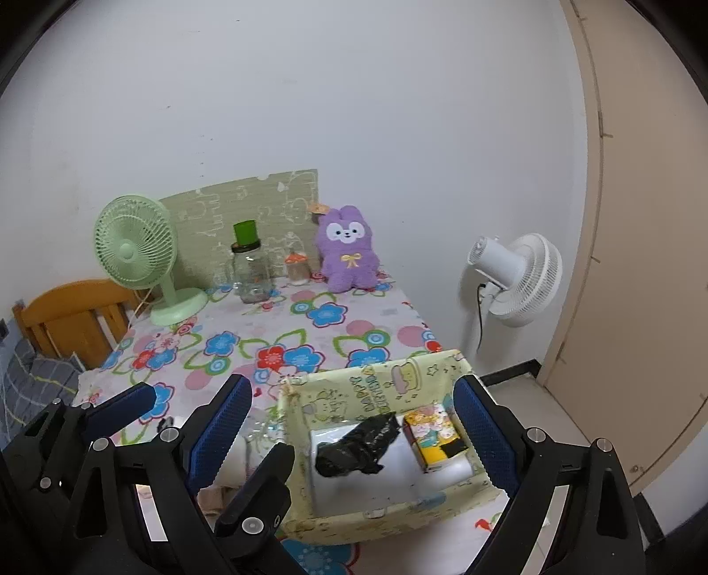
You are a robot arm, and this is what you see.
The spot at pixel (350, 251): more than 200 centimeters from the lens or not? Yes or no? No.
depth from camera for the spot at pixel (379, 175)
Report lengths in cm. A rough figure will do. Maybe 66 centimeters.
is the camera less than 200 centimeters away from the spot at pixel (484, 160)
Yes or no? Yes.
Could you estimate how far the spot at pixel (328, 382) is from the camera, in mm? Depth: 265 millimeters.
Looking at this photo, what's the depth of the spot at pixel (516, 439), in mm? Roughly 66 millimeters.
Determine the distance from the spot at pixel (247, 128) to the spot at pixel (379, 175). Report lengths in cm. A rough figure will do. The distance is about 37 centimeters.
